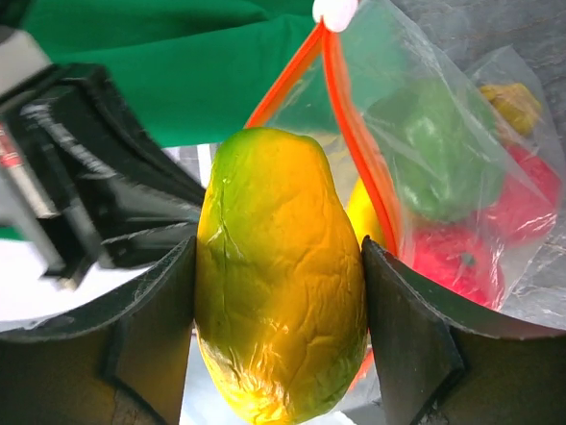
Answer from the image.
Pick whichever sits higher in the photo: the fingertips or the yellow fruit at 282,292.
The fingertips.
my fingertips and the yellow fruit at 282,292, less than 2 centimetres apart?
No.
